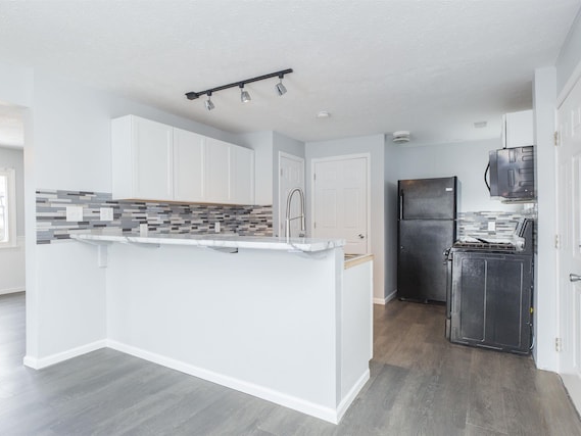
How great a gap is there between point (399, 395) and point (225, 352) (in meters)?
1.21

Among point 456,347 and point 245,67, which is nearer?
point 245,67

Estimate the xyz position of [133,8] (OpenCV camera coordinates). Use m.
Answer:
(-0.85, -1.13, 1.86)

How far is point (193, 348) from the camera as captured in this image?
256 cm

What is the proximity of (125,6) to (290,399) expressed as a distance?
2443mm

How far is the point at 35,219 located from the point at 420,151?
5.03m

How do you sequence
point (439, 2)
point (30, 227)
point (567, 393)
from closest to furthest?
point (439, 2)
point (567, 393)
point (30, 227)

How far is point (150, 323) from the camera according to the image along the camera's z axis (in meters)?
2.82

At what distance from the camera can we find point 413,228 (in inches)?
189

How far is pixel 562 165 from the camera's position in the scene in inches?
94.0

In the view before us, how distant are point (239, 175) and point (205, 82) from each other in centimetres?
152

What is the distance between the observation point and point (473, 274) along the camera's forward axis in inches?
123

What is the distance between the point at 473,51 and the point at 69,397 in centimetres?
355

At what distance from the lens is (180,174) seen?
3.46 m

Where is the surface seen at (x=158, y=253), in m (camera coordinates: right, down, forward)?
(-1.05, 0.28, 2.74)

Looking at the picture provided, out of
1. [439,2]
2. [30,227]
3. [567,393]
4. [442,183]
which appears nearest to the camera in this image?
[439,2]

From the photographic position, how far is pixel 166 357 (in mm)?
2703

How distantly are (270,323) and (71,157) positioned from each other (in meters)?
2.16

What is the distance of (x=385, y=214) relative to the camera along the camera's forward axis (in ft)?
15.7

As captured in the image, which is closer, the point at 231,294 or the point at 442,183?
the point at 231,294

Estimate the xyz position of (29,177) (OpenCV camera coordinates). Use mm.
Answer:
(-2027, -317, 2655)

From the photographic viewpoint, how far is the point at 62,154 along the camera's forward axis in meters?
2.80

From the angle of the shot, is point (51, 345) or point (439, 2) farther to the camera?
point (51, 345)
